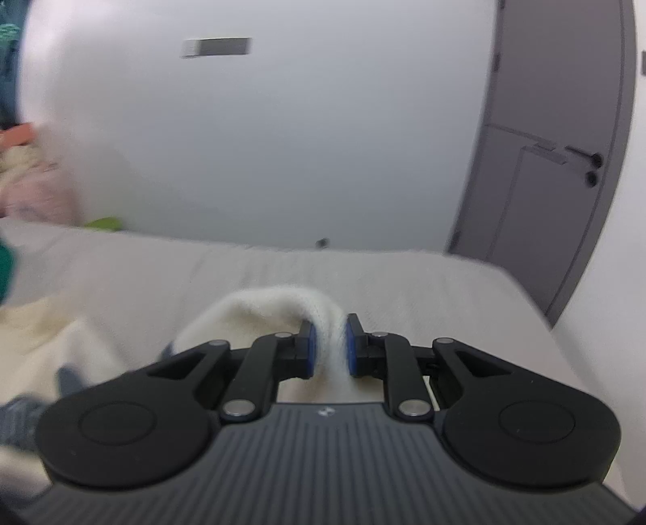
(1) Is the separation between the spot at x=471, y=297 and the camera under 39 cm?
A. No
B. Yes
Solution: A
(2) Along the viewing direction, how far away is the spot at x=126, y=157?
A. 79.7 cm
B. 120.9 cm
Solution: B
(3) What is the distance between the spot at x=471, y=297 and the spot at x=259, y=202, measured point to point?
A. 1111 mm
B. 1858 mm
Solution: A
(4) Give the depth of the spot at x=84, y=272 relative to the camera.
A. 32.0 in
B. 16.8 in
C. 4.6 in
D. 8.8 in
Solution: B
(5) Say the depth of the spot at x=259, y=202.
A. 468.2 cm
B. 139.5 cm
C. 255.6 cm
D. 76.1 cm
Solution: B
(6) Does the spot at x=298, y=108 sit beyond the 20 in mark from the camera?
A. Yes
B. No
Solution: A
